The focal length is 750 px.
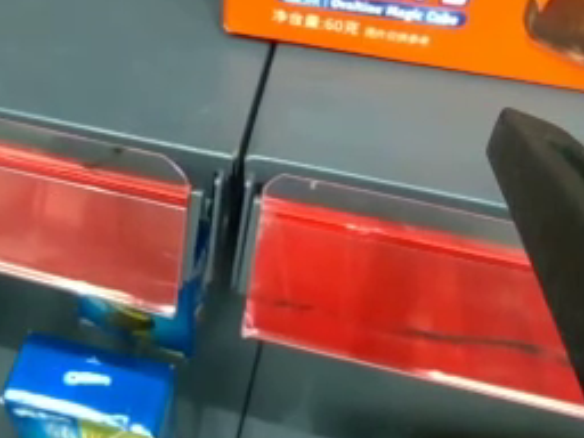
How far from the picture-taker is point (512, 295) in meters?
0.192

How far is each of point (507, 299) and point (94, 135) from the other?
0.368 feet

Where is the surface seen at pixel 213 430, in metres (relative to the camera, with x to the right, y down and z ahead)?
(-0.058, 0.148, 0.539)

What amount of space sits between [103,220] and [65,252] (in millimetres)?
18

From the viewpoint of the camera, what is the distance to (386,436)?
554mm

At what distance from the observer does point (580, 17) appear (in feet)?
0.657

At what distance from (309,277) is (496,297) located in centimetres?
4.5

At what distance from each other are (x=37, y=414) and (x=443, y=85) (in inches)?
12.56

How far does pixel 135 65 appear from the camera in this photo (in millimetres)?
214

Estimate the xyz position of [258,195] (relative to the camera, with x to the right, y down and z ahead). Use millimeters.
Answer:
(-9, -6, 194)

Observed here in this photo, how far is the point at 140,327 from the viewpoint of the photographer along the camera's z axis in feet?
1.771

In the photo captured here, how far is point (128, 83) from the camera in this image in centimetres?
21.0

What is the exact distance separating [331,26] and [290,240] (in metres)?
0.065

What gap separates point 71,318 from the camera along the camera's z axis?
56.5 cm

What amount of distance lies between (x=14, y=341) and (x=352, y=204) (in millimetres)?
436

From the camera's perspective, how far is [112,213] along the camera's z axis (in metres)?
0.200

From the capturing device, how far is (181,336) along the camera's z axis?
1.776 ft

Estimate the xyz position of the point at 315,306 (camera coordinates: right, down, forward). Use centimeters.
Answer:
(0.5, 2.3, 20.2)
